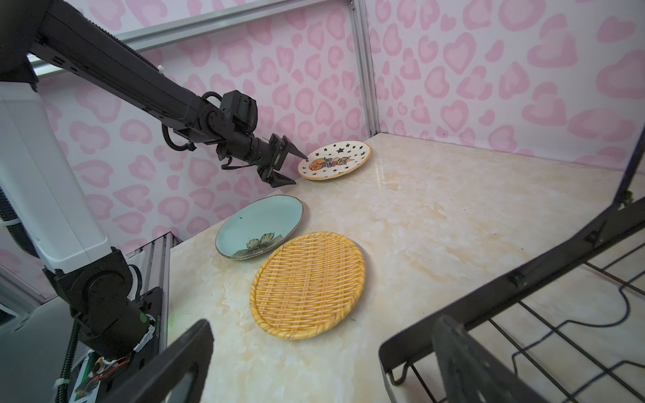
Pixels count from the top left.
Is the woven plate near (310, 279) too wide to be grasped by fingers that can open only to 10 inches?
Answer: No
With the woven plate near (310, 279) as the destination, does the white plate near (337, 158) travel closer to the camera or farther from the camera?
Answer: closer
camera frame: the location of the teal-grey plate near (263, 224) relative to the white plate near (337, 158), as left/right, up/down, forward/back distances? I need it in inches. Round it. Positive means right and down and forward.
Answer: -7, 7, -7
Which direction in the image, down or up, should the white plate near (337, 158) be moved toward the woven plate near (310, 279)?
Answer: down
